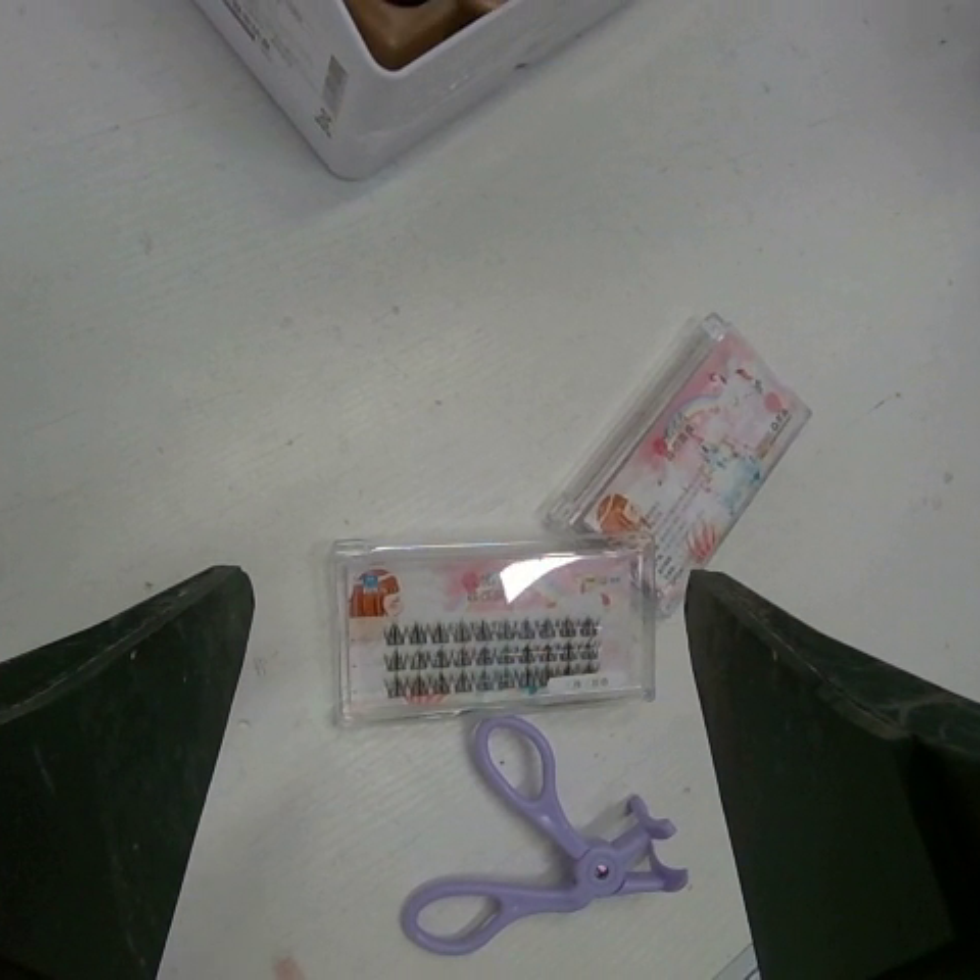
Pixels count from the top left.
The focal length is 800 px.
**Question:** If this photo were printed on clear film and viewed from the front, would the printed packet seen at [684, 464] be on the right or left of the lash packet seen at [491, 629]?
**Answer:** right

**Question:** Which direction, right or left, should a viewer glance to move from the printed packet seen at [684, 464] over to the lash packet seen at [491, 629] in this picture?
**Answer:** left

